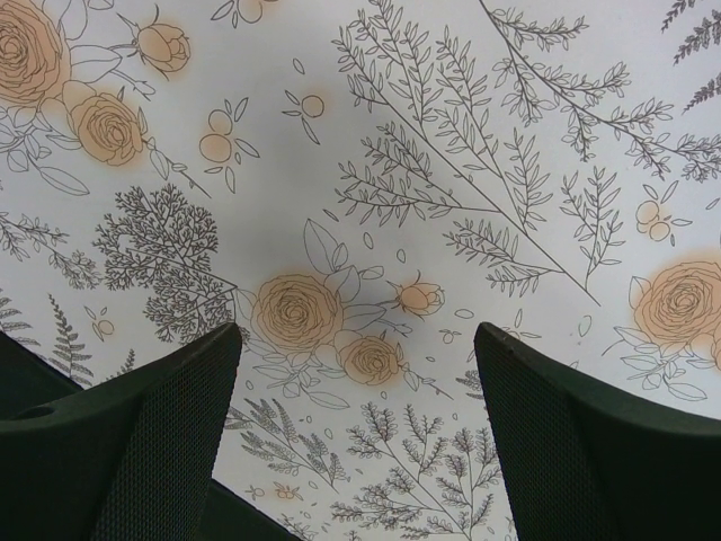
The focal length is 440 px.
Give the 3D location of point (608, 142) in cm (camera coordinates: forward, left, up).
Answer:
(16.9, -9.5, 5.1)

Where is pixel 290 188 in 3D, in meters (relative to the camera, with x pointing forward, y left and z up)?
(0.179, 0.029, 0.035)

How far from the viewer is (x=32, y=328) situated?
207 millimetres

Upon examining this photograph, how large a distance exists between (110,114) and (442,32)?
12.9 centimetres

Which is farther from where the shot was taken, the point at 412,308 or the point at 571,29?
the point at 412,308

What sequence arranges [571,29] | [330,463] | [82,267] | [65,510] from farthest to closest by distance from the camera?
[330,463] > [82,267] > [571,29] > [65,510]

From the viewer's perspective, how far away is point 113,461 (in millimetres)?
75

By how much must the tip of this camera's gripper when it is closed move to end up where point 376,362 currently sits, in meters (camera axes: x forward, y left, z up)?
(0.059, -0.009, -0.022)

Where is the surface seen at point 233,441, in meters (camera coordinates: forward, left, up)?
(0.229, 0.066, -0.086)

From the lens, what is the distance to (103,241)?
189 mm

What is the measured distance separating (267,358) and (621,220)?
16.6 centimetres

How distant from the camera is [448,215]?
0.595 feet

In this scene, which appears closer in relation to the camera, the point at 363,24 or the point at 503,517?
the point at 363,24

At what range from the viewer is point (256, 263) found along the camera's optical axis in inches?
7.53

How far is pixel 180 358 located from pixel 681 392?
0.739 ft

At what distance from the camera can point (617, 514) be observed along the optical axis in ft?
0.225

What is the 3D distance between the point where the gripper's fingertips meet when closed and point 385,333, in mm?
55

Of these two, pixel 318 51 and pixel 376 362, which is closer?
pixel 318 51

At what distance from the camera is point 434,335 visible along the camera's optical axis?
0.663 ft

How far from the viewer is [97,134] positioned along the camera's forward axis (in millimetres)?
173

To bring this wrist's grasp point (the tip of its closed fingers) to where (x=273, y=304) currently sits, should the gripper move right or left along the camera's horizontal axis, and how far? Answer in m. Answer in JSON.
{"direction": "left", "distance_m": 0.038}

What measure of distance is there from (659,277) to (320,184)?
5.90 inches

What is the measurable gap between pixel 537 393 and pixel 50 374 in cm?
22.7

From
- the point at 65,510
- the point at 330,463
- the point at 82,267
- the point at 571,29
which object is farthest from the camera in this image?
the point at 330,463

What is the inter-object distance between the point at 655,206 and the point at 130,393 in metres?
0.195

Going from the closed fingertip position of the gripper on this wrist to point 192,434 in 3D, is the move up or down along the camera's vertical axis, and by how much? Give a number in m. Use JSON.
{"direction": "down", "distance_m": 0.020}

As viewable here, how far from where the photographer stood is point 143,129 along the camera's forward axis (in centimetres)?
17.2
